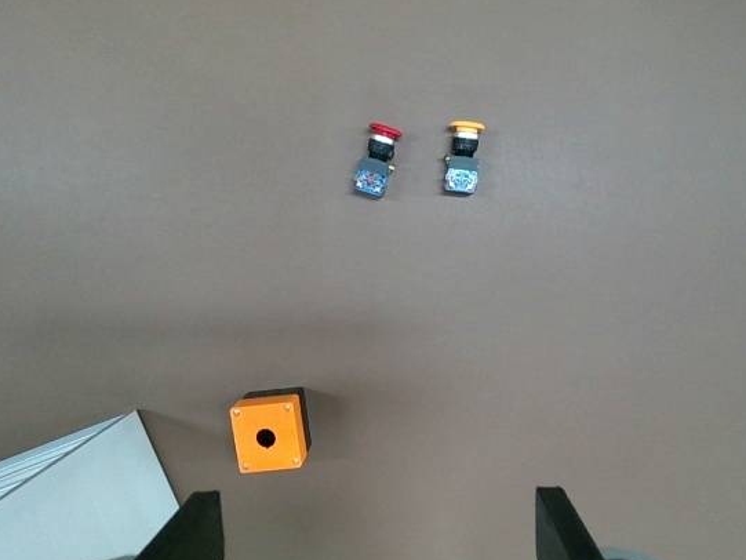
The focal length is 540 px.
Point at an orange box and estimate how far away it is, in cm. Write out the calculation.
Pixel: (270, 426)
Opposite edges: (233, 435), (308, 425)
Size in the image = sqrt((308 - 233)**2 + (435 - 425)**2) = 76 px
Real size ~ 8.5 cm
Depth = focal length * real size / size in the image = 540 * 8.5 / 76 = 60.4 cm
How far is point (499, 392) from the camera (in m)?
0.66
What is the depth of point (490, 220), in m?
0.63
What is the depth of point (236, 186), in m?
0.62
